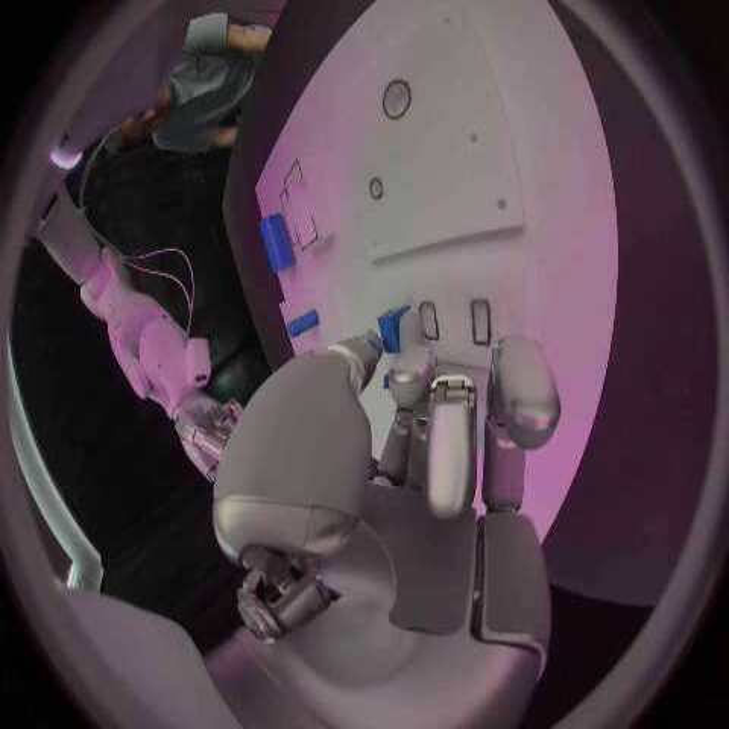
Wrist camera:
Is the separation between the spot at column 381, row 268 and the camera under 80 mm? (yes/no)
No
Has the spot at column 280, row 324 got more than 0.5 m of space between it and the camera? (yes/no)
No
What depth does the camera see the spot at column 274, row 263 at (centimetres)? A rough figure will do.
Roughly 23 cm
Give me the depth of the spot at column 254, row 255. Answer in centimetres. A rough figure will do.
Roughly 38 cm
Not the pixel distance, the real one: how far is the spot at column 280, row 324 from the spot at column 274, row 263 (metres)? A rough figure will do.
Roughly 0.18 m
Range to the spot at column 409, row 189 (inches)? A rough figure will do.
Roughly 4 in
